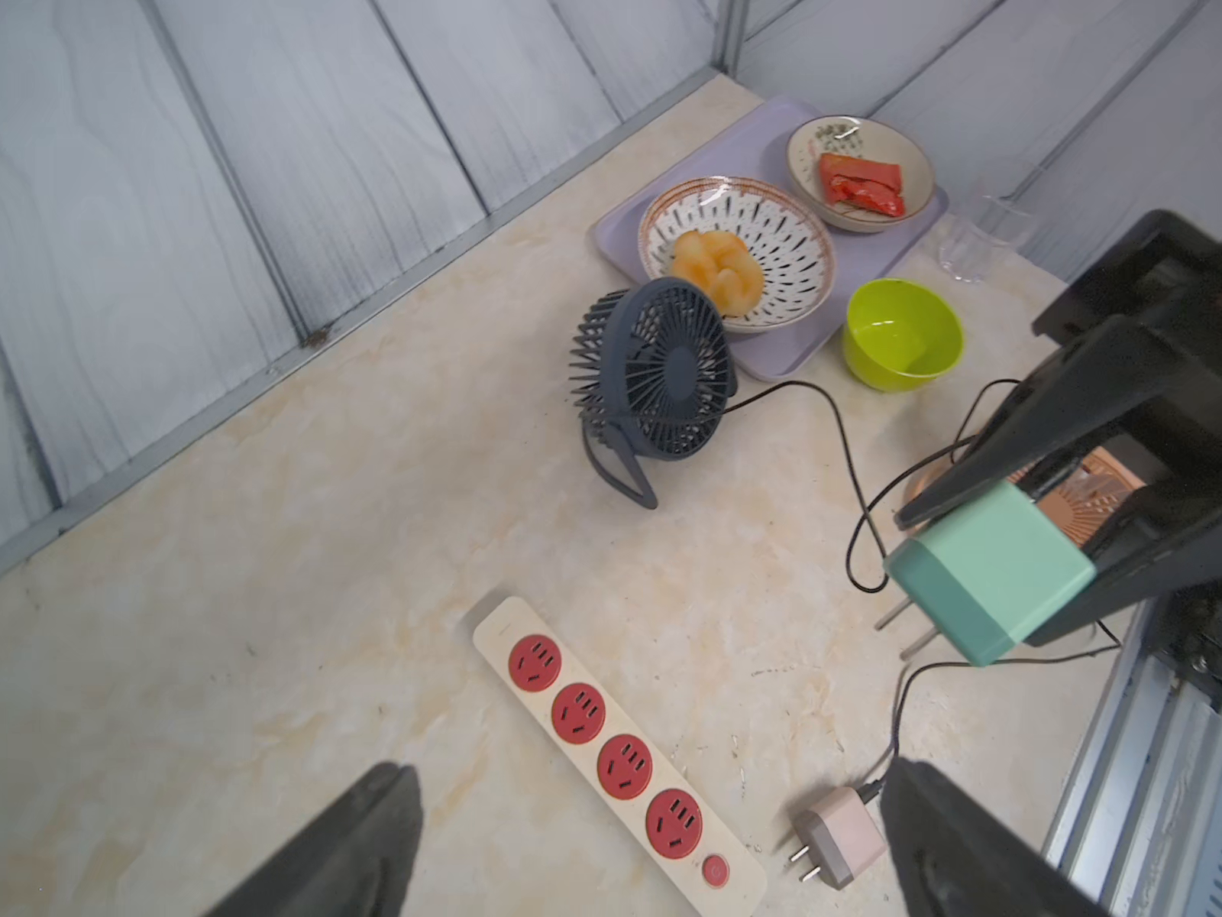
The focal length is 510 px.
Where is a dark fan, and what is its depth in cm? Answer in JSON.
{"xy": [651, 351], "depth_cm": 37.9}
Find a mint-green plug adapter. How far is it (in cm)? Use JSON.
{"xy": [993, 568], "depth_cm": 15.2}
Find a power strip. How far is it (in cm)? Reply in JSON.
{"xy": [672, 823], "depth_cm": 32.6}
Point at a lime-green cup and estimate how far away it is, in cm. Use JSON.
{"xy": [901, 335], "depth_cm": 51.4}
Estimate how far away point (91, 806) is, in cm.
33.4
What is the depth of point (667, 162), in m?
0.615
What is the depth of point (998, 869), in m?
0.064
